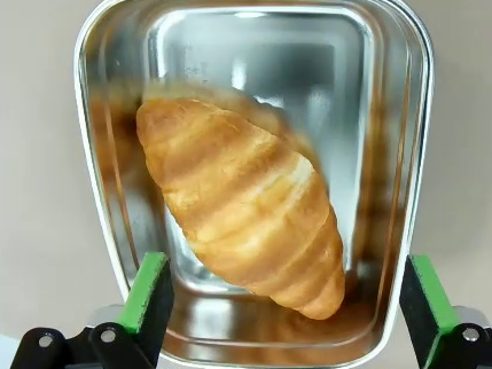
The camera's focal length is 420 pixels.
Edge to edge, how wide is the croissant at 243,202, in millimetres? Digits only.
68

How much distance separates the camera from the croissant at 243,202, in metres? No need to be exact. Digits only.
0.17

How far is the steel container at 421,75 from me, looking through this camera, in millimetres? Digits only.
135

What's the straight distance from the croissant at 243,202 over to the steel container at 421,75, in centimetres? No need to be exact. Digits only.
9

